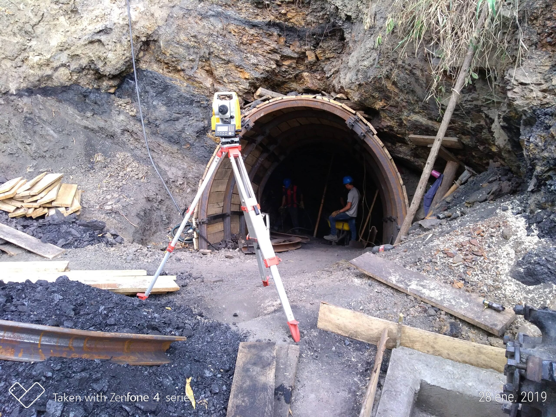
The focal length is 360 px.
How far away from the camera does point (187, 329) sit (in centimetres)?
290

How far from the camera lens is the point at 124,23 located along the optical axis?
628 centimetres

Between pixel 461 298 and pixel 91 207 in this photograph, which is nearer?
pixel 461 298

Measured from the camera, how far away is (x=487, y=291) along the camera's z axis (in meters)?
3.21

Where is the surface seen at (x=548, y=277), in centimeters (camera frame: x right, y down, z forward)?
(226, 58, 302)

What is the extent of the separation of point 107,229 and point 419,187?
175 inches

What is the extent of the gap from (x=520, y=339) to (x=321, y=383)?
4.17 ft

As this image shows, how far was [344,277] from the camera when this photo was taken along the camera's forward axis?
13.4ft

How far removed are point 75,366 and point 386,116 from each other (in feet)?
16.6

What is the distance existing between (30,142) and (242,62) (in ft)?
12.8

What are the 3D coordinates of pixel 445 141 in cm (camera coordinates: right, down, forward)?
(230, -92, 494)

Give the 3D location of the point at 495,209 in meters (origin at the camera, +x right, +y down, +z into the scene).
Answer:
(2.36, 0.01, 3.90)

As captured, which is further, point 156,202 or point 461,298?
point 156,202

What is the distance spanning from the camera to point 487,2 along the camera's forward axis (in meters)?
3.81

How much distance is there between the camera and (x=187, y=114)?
6875 millimetres

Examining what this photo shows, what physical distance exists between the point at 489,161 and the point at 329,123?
9.25 feet

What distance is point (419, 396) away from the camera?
2.48 meters

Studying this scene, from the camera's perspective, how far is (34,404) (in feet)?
5.93

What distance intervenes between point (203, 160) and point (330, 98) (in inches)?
111

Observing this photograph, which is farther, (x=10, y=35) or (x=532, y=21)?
(x=10, y=35)

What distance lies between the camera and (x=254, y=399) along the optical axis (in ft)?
7.08
